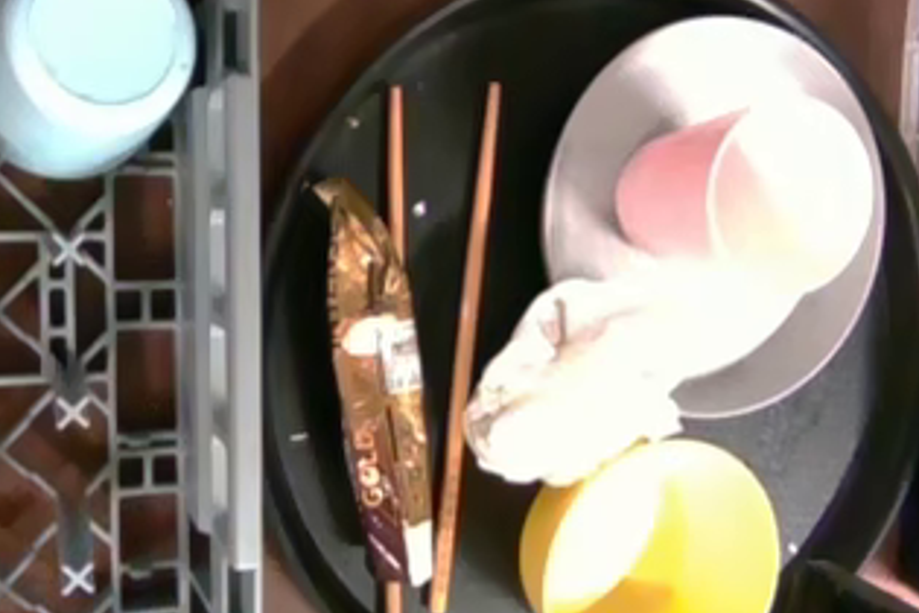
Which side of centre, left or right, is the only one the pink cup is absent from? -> left
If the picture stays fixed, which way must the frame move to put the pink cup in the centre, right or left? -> right
